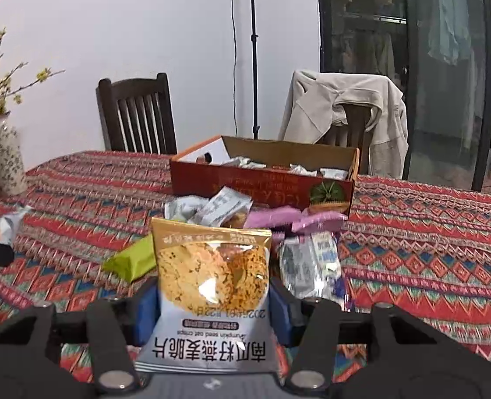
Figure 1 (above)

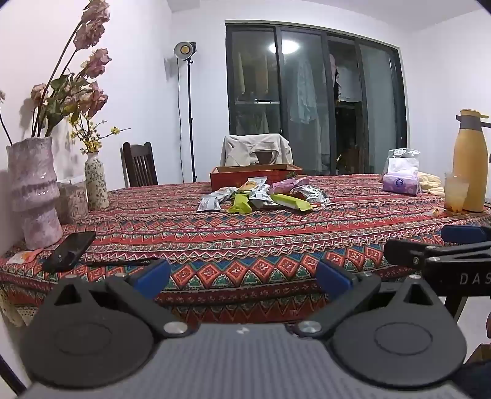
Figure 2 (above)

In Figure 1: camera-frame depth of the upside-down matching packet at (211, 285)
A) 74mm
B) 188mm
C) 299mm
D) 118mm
D
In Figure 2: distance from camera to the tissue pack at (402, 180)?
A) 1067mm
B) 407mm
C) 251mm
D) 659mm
D
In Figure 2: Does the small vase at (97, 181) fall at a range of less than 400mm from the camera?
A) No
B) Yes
A
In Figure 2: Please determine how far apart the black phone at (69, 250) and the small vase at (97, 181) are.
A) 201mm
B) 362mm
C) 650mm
B
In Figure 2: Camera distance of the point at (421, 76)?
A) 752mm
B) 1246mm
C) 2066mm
C
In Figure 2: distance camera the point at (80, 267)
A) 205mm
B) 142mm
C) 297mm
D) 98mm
C
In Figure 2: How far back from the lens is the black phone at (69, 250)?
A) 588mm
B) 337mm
B
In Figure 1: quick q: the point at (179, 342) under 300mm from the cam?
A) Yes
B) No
A
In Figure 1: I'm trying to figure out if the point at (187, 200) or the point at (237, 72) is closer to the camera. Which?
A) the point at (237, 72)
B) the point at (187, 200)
B
